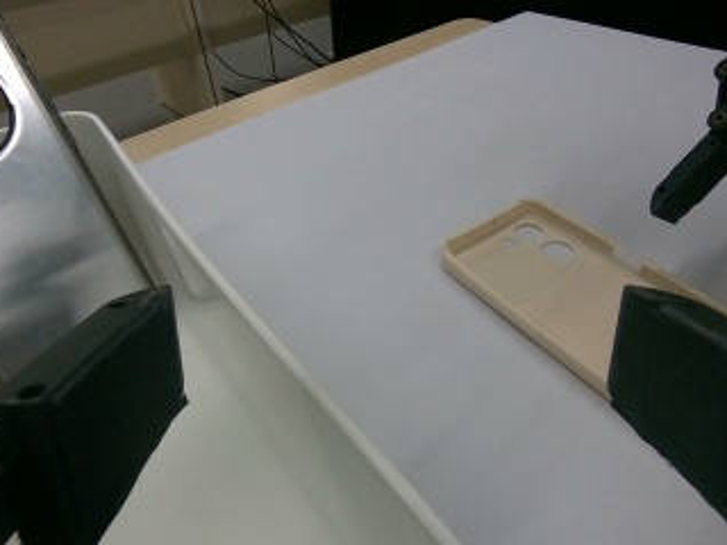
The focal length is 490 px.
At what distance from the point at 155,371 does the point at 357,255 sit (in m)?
0.217

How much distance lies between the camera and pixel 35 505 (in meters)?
0.061

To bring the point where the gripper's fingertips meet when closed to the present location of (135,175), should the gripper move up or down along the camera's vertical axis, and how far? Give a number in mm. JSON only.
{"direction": "up", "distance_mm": 45}

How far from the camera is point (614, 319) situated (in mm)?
251

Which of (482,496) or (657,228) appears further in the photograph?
(657,228)

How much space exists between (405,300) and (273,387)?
13.3 centimetres

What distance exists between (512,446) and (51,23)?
1615 mm

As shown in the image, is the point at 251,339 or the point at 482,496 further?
the point at 482,496

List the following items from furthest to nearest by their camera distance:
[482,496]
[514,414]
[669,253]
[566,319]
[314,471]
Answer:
[669,253]
[566,319]
[514,414]
[482,496]
[314,471]

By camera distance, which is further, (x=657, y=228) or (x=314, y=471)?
(x=657, y=228)

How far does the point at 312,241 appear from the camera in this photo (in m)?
0.309

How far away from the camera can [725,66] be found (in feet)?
0.716

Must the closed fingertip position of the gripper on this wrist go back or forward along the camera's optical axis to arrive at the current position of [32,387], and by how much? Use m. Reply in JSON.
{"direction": "back", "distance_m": 0.052}

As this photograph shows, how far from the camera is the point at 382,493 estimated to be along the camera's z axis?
10.4 cm

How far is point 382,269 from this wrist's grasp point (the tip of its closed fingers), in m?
0.173

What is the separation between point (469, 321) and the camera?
0.255 metres

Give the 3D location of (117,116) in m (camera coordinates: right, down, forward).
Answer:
(-1.028, -0.650, 2.033)

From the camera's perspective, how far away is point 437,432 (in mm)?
209

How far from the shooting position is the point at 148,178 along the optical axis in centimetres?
37.3

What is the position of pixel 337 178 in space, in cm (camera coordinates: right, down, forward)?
(-1.9, -6.9, 36.0)

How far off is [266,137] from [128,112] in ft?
6.417

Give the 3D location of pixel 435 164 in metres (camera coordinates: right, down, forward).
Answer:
(0.053, -0.080, 0.368)

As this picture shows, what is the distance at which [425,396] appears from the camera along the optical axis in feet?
0.729

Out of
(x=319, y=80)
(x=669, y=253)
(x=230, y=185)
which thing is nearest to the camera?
(x=669, y=253)

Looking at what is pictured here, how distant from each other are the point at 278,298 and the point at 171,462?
0.101 m

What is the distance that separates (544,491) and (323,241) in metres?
0.184

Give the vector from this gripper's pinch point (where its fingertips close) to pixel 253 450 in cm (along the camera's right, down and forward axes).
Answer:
(-5.4, 6.7, 9.1)
